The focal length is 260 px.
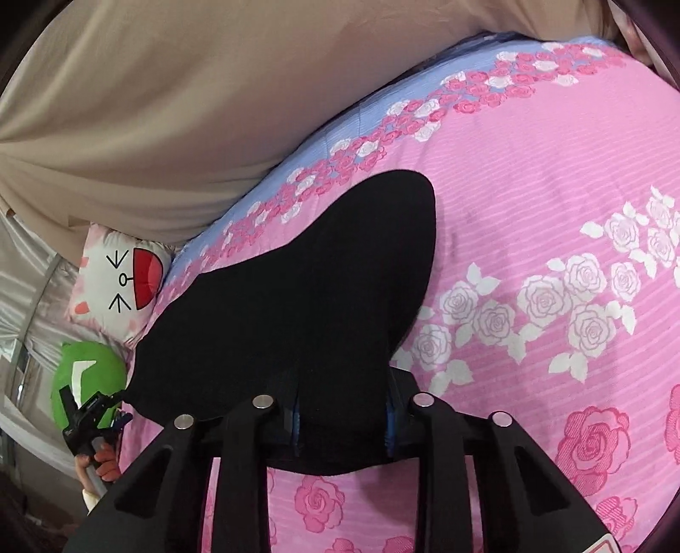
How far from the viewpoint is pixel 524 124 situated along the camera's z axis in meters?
0.152

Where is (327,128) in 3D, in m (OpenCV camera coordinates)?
(-0.024, -0.273, 0.403)

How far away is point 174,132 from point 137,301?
1.895ft

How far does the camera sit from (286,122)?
1.179 feet

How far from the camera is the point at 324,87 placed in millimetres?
308

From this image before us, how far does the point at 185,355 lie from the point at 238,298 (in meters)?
0.116

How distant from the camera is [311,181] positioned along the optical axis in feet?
1.139

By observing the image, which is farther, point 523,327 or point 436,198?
point 436,198

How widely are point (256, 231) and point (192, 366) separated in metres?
0.216

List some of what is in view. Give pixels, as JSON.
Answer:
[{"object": "black pants", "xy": [298, 298]}]

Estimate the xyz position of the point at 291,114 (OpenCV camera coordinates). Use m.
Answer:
(-0.078, -0.264, 0.343)

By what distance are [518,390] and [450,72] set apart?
405 millimetres

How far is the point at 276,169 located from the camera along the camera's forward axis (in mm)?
477

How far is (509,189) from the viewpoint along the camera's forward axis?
13.8 centimetres

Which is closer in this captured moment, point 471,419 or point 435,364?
point 471,419

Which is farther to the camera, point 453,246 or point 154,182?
point 154,182

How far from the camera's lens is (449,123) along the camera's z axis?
0.707 ft

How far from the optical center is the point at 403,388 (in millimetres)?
89
